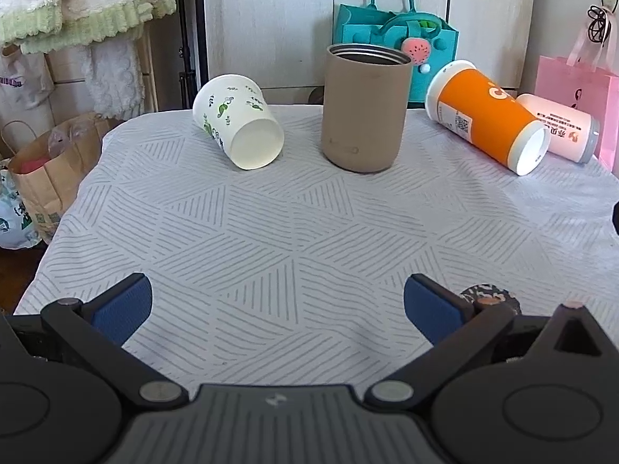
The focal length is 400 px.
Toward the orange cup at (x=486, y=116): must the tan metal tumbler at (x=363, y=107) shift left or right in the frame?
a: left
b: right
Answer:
b
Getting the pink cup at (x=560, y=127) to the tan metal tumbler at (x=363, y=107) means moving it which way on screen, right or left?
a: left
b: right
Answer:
a
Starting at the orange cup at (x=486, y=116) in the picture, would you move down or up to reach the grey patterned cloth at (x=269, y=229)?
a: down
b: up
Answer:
a
